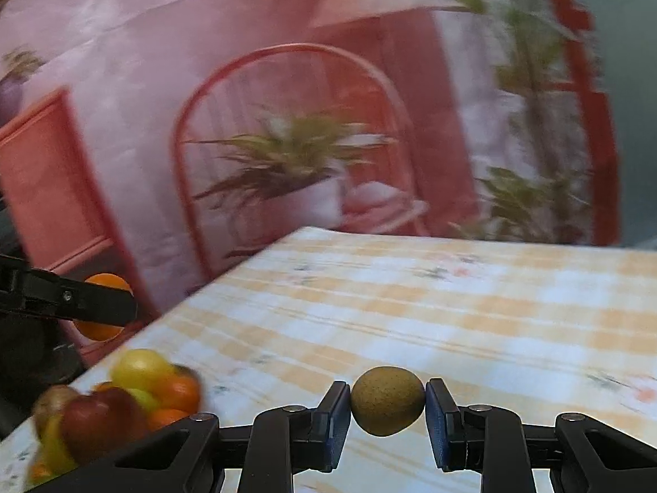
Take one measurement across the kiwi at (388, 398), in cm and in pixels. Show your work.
Actual size: about 2.4 cm
Edge pixels: (388, 365), (388, 436)
Apparent size = 436 - 365 = 71 px
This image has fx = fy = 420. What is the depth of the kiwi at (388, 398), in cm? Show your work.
Distance = focal length * actual size / apparent size = 420 * 2.4 / 71 = 14.2 cm
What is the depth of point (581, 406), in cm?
21.7
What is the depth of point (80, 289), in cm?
15.4
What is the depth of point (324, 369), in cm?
32.1
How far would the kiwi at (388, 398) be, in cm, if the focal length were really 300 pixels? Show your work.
Distance = focal length * actual size / apparent size = 300 * 2.4 / 71 = 10.1 cm
